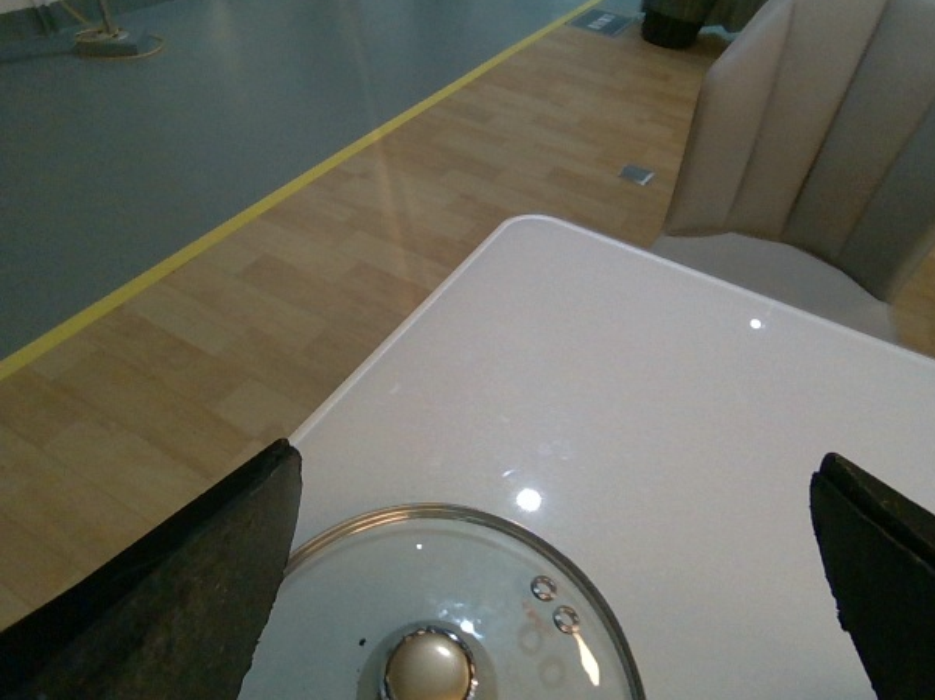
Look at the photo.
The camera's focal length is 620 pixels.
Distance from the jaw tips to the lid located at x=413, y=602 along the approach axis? 167 millimeters.
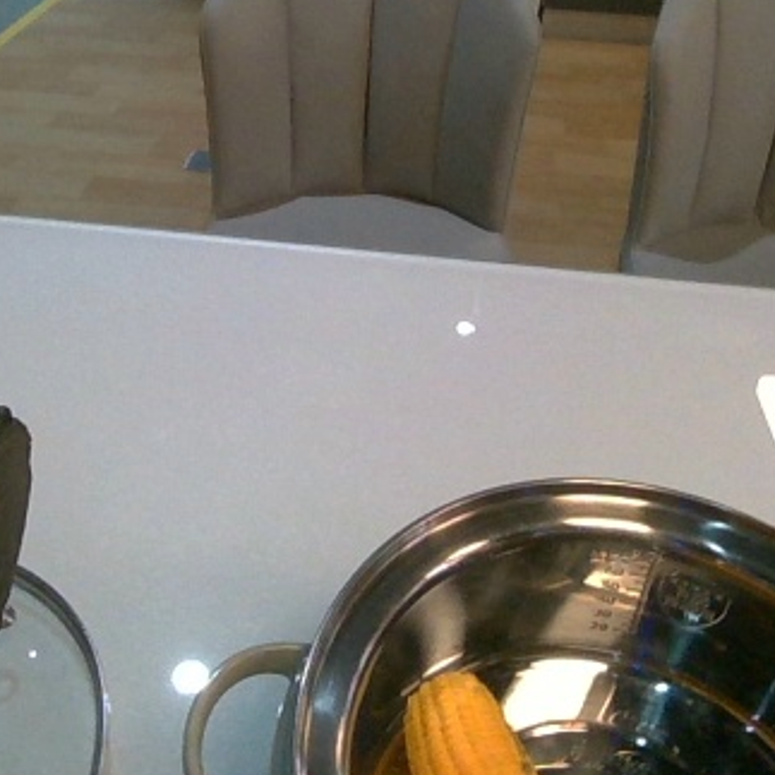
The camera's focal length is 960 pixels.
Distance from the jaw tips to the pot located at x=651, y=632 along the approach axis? 179 millimeters.
